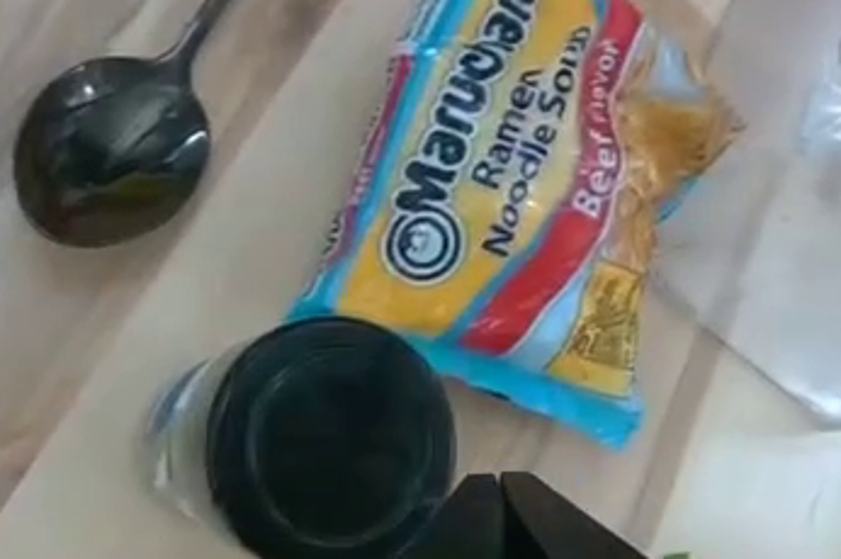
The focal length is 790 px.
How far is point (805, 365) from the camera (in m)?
0.338
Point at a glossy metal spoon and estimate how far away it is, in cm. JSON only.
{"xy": [110, 144], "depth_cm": 18.9}
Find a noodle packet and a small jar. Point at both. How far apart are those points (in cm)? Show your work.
Noodle packet: pixel (501, 171), depth ≈ 21.6 cm
Small jar: pixel (302, 443), depth ≈ 12.8 cm
Difference in the image plane ≈ 7.8 cm
Depth difference = 21.6 - 12.8 = 8.8 cm
Distance = √(difference in the image plane² + depth difference²) = √(7.8² + 8.8²) = 11.8 cm
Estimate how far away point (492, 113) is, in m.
0.216
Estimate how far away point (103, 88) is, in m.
0.197
